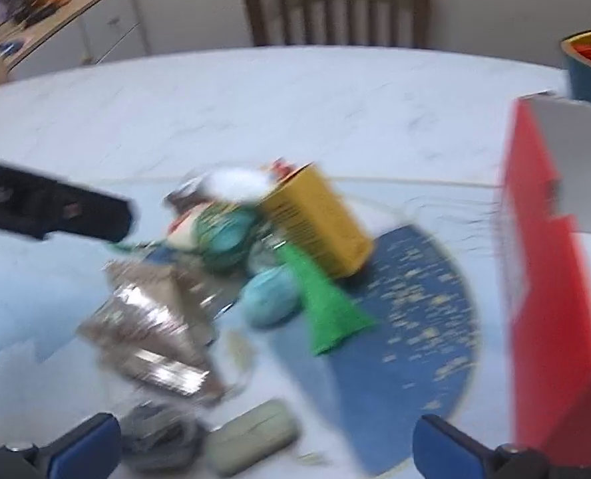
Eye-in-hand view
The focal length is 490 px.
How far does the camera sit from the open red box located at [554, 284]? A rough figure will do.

~0.21 metres.

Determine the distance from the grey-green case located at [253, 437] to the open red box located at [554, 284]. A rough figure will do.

~0.17 metres.

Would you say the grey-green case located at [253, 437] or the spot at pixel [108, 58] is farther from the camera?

The spot at pixel [108, 58].

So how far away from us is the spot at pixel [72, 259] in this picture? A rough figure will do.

~0.38 metres.

